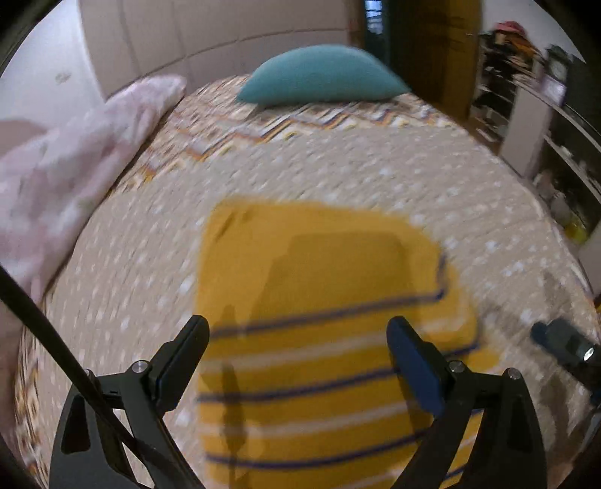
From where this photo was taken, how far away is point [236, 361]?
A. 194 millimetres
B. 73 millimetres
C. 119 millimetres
C
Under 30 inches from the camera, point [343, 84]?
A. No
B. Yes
B
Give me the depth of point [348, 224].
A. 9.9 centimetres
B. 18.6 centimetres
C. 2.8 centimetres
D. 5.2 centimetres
B
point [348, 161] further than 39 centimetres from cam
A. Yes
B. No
B
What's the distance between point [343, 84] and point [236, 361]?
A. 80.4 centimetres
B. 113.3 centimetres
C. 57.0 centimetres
C
